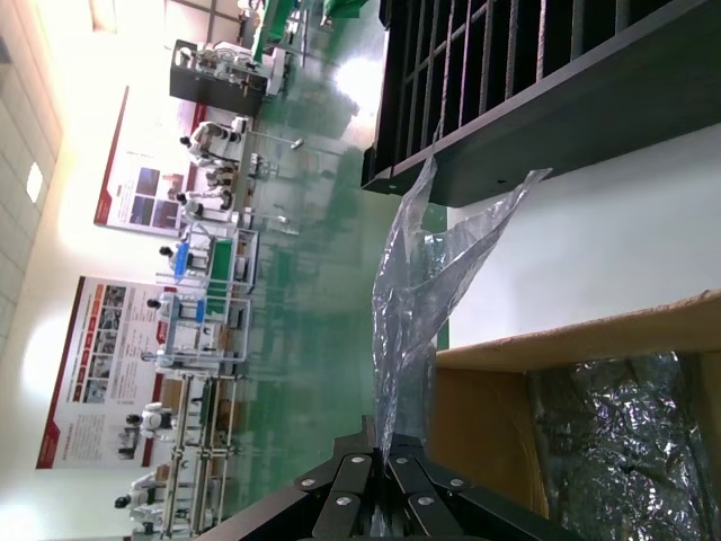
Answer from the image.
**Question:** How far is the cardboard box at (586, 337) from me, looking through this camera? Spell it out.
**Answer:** twenty-nine centimetres

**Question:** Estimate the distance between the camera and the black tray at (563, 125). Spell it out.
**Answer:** thirty-nine centimetres

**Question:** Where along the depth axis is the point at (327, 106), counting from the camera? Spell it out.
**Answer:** four hundred seventy-two centimetres

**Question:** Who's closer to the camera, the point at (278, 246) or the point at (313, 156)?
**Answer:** the point at (313, 156)

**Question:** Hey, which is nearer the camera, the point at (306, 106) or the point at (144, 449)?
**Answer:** the point at (306, 106)

